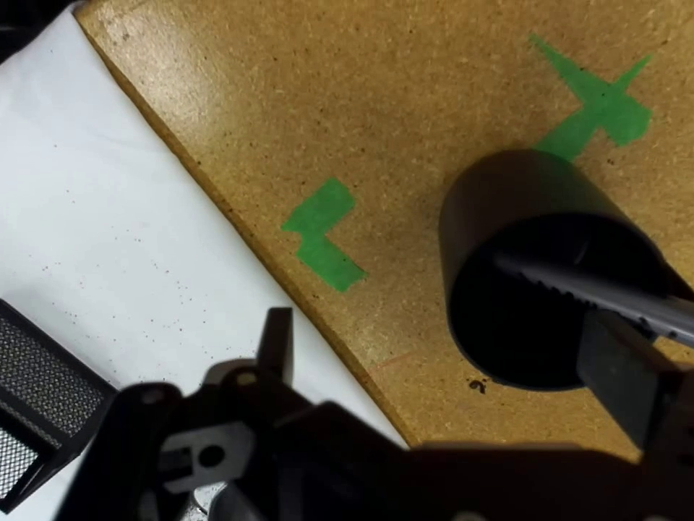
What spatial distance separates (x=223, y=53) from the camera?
28.9cm

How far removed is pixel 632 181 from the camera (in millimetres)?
300

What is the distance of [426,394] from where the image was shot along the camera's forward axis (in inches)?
15.05

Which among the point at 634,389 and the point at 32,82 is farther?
the point at 32,82

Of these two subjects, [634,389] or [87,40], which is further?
[87,40]

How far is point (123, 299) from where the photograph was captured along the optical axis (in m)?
0.364

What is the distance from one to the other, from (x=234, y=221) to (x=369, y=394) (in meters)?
0.159

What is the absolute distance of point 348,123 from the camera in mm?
300

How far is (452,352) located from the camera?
36.5cm

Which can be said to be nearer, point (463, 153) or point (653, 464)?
point (653, 464)

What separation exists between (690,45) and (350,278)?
0.221m

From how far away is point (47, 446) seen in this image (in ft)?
1.433

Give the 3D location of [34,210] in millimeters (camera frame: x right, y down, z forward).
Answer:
(-201, -32, 339)

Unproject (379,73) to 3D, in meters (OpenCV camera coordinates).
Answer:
(0.017, -0.101, 0.287)

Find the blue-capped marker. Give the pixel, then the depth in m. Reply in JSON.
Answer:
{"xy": [673, 318], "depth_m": 0.198}

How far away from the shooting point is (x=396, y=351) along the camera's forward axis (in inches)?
14.53

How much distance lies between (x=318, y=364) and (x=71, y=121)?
21.8cm

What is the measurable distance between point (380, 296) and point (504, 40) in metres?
0.167
